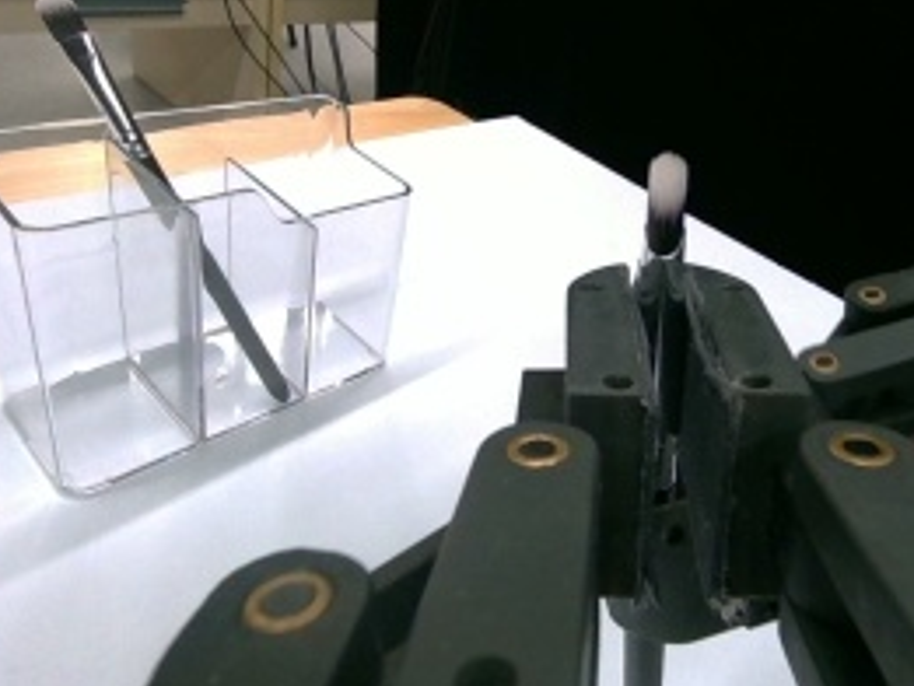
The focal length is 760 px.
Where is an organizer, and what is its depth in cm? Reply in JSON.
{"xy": [127, 372], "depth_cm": 23.0}
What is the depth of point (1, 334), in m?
0.23
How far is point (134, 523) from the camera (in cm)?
23.8
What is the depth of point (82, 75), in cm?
23.4
